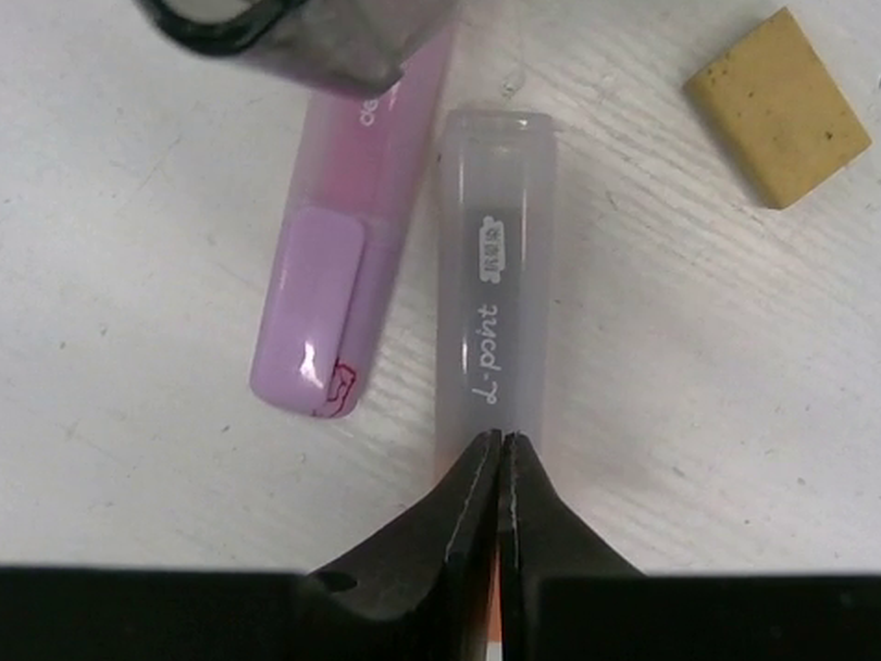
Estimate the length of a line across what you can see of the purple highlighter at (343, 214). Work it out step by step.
True span: about 2.5 cm
Edges: (287, 202), (407, 229)
Apparent span = sqrt((407 - 287)^2 + (229 - 202)^2) = 123 px
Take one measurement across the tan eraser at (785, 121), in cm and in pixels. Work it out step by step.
True span: about 3.1 cm
Edges: (733, 46), (825, 178)
Apparent span = sqrt((825 - 733)^2 + (178 - 46)^2) = 161 px
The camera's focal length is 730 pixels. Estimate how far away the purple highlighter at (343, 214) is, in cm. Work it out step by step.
Depth = focal length * true span / apparent span = 730 * 2.5 / 123 = 14.8 cm
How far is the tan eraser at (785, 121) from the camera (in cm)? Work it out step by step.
Depth = focal length * true span / apparent span = 730 * 3.1 / 161 = 14.1 cm
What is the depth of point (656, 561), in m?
0.176
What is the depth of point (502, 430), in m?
0.158
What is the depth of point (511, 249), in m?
0.151
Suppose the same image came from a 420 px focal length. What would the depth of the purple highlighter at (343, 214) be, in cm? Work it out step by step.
Depth = focal length * true span / apparent span = 420 * 2.5 / 123 = 8.5 cm
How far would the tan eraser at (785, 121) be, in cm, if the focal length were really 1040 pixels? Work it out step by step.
Depth = focal length * true span / apparent span = 1040 * 3.1 / 161 = 20.0 cm
